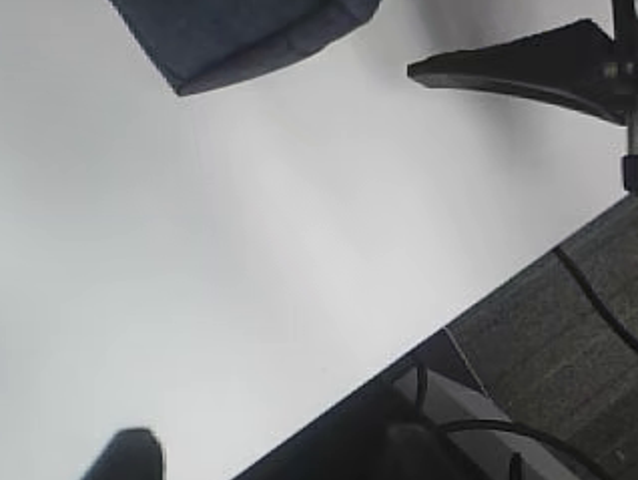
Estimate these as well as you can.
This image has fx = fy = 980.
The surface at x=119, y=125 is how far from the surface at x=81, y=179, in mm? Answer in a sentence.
In the real scene, the surface at x=81, y=179 and the surface at x=119, y=125 are separated by 27 millimetres, point to point.
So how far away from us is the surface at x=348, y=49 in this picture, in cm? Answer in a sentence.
From where the picture was taken, the surface at x=348, y=49 is about 43.4 centimetres away.
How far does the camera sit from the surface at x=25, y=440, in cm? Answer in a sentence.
The distance from the camera to the surface at x=25, y=440 is 38.8 centimetres.
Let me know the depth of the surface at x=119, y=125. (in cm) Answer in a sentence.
Seen from the camera, the surface at x=119, y=125 lies at a depth of 39.9 centimetres.
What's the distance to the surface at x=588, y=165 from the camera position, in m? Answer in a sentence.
The surface at x=588, y=165 appears at a camera distance of 0.480 metres.
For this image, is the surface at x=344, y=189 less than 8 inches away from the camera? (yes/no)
no
